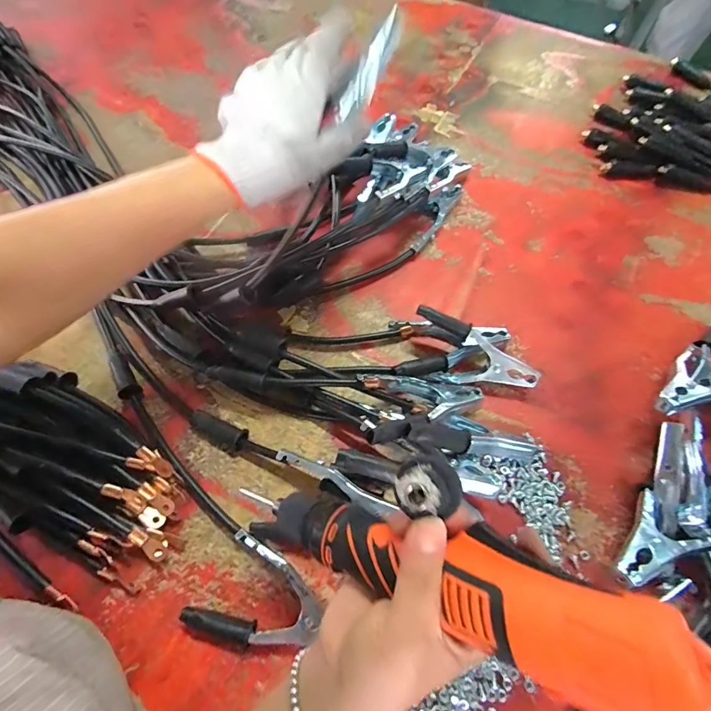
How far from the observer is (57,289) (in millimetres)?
265

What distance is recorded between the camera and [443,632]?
18.9cm

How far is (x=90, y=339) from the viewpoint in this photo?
1.492ft

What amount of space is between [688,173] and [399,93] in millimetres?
477

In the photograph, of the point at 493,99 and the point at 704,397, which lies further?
the point at 493,99

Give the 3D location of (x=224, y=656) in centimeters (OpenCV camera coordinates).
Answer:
(-10.9, 25.0, 32.6)

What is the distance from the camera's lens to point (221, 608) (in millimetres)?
340

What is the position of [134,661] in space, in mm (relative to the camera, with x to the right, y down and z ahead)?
(-183, 252, 323)

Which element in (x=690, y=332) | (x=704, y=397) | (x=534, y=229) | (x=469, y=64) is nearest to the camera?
(x=704, y=397)

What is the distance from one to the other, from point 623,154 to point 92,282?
2.466ft

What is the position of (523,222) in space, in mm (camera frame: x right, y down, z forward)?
(242, -192, 565)

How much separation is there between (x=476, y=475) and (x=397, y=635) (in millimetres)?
198

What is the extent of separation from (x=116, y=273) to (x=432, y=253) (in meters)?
0.376

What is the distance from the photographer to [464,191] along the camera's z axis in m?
0.578

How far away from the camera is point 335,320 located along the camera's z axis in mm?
477

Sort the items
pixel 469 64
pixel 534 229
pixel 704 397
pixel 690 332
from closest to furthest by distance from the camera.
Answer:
pixel 704 397 → pixel 690 332 → pixel 534 229 → pixel 469 64

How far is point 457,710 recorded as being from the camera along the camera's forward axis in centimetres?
31.0

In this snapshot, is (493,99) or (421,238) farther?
(493,99)

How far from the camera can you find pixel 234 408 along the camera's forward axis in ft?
1.391

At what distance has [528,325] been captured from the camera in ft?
1.599

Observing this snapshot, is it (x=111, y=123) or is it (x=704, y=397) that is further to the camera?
(x=111, y=123)

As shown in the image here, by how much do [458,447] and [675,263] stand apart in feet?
1.431

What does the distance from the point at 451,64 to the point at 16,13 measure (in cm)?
89.3
